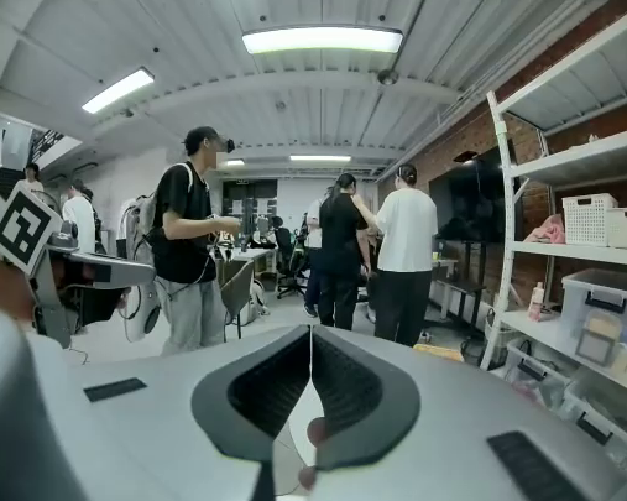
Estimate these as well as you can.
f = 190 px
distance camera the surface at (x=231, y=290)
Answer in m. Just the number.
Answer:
1.15
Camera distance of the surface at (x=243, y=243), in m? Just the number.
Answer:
2.97
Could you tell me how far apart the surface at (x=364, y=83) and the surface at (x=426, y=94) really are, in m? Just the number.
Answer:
0.77
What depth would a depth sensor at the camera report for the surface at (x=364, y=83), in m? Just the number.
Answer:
1.61
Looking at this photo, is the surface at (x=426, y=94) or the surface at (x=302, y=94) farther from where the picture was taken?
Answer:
surface at (x=302, y=94)
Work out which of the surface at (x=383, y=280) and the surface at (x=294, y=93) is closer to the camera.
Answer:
surface at (x=383, y=280)
